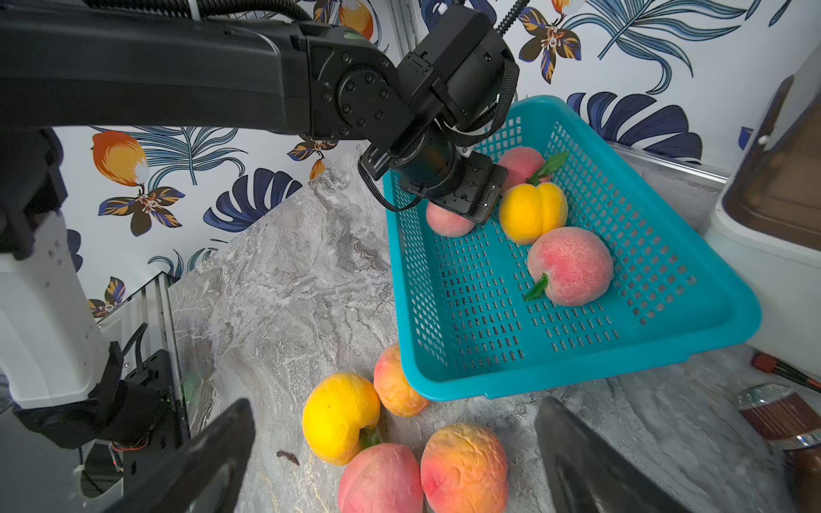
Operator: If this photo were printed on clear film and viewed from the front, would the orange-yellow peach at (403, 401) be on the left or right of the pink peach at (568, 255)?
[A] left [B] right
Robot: [A] left
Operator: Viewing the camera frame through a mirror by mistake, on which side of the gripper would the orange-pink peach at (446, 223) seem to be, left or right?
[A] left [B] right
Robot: [A] left
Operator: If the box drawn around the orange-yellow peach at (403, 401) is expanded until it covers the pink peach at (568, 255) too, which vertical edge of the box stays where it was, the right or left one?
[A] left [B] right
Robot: [A] left
